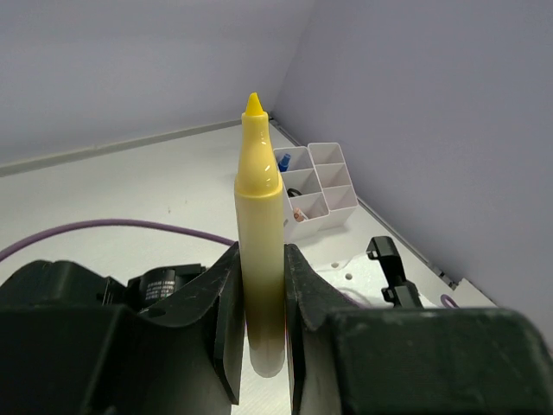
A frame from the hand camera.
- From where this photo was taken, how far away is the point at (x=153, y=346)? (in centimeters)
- 3.5cm
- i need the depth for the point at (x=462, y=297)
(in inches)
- 31.2in
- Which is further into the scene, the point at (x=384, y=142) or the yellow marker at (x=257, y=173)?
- The point at (x=384, y=142)
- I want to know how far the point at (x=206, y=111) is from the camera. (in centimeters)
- 87.7cm
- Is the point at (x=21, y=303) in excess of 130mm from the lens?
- Yes
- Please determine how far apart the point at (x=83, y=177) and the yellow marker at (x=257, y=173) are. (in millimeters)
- 654mm
